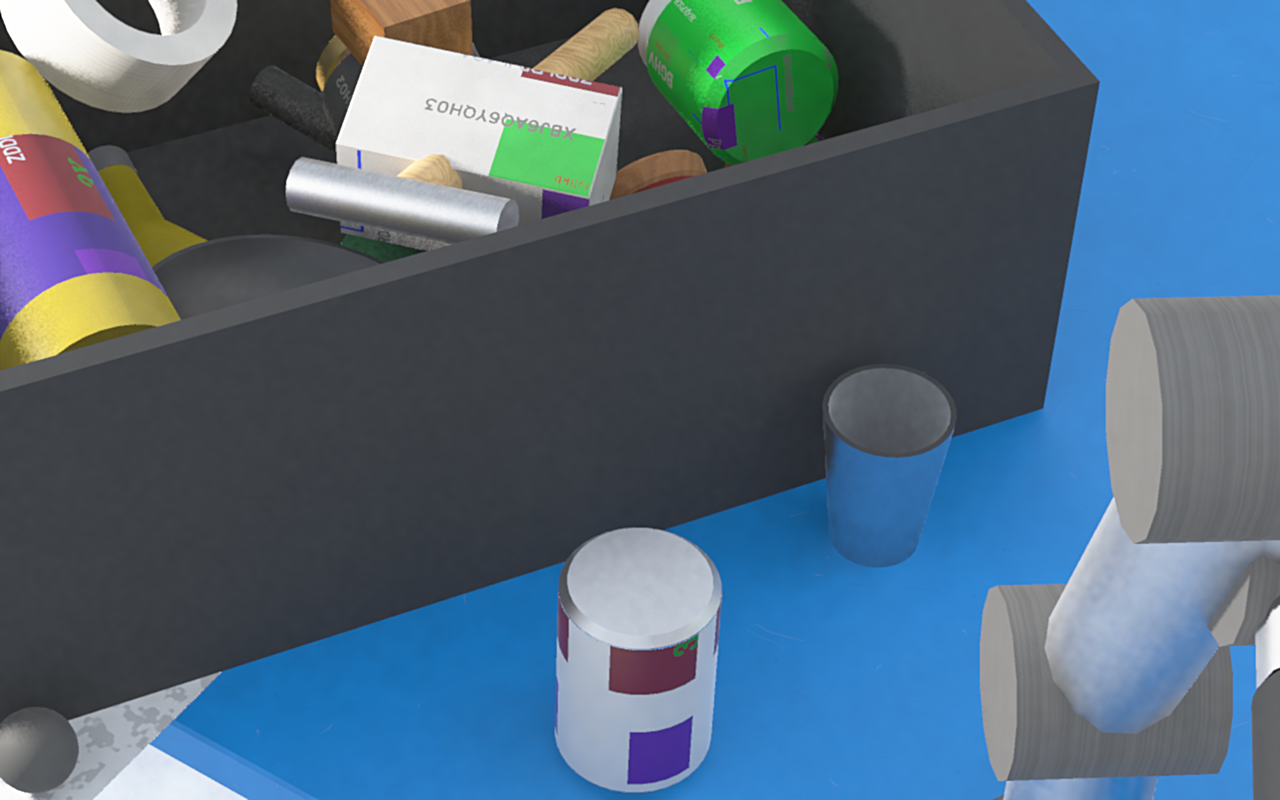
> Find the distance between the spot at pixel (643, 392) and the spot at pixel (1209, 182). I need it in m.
That's roughly 0.45 m.
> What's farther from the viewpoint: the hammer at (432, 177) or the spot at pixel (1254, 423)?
The farther one is the hammer at (432, 177).
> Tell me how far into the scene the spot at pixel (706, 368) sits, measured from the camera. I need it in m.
About 1.50 m.
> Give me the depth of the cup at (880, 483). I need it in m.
Around 1.50 m.
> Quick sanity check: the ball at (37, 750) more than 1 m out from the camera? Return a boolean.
true
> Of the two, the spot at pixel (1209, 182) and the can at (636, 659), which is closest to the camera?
Going with the can at (636, 659).
